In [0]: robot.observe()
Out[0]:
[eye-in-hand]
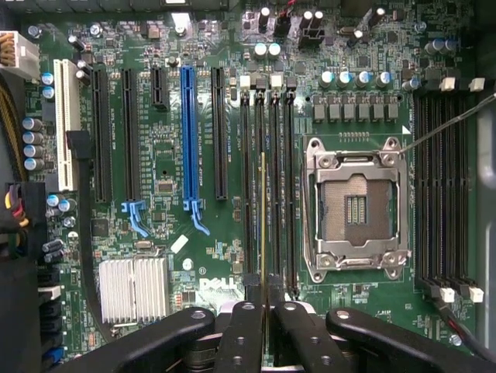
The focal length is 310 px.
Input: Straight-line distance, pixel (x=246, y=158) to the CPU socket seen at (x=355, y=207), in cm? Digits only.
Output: 8.5
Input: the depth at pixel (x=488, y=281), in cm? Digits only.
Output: 21.7
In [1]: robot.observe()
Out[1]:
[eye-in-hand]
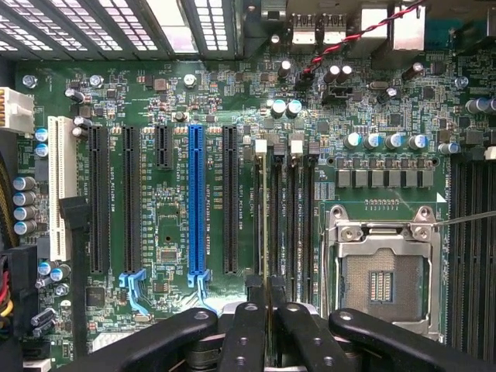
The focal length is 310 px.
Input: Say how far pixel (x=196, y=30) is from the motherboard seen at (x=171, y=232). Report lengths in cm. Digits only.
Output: 11.8
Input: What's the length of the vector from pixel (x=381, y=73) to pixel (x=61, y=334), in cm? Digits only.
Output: 26.5
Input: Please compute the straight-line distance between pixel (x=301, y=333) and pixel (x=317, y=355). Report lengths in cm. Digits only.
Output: 1.3
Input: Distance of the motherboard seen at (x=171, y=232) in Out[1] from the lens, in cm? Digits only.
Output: 19.4
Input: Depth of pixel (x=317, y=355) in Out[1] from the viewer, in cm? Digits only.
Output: 7.7
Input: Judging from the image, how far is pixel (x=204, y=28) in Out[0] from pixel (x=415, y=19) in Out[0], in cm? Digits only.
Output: 15.2
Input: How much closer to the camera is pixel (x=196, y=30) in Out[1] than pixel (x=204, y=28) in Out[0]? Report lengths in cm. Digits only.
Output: 5.8
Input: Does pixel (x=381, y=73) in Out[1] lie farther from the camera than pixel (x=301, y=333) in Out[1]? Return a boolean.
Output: True
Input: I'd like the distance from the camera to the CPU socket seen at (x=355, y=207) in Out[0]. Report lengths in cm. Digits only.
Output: 21.8
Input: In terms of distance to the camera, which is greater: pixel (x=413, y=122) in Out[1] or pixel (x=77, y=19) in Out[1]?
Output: pixel (x=413, y=122) in Out[1]
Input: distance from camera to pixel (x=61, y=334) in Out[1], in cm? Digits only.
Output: 19.6
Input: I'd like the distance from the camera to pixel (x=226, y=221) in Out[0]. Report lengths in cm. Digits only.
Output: 21.8
